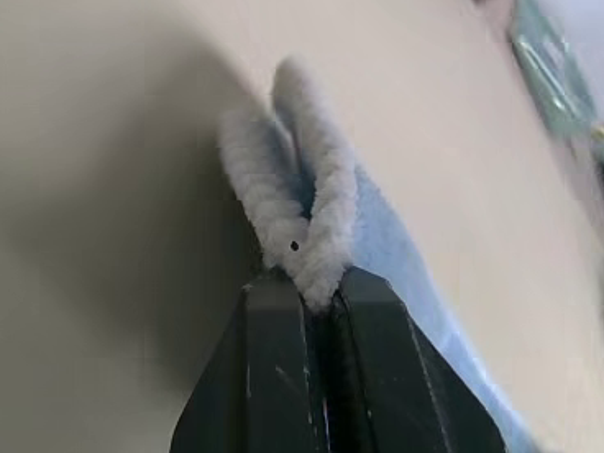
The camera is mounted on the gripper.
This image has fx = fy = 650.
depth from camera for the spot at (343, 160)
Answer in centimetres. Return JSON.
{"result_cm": 10.9}

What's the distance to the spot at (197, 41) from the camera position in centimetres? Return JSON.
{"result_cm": 15.4}

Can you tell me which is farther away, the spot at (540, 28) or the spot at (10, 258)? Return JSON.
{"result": "spot at (540, 28)"}

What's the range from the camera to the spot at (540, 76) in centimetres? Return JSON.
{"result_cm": 57.7}

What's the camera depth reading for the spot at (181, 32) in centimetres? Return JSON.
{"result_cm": 14.9}

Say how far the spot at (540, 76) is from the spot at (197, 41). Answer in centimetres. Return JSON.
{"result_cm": 48.8}

